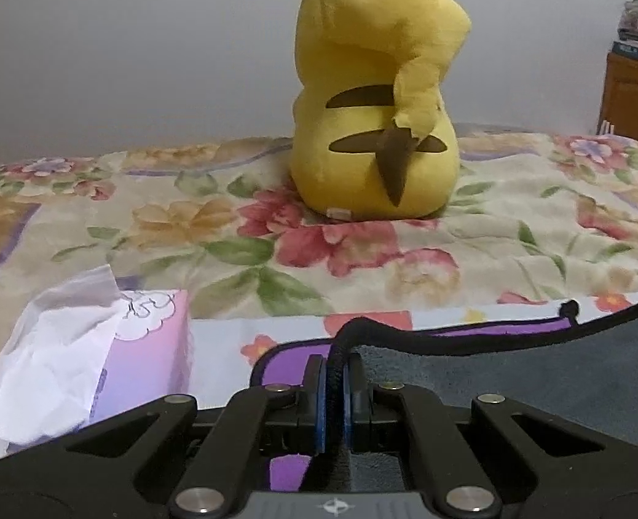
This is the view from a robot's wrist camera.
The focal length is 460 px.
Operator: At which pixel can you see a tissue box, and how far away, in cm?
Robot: (113, 363), 25 centimetres
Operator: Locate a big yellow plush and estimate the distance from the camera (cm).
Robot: (377, 92), 54 centimetres
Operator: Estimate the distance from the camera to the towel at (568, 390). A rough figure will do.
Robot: 20 centimetres
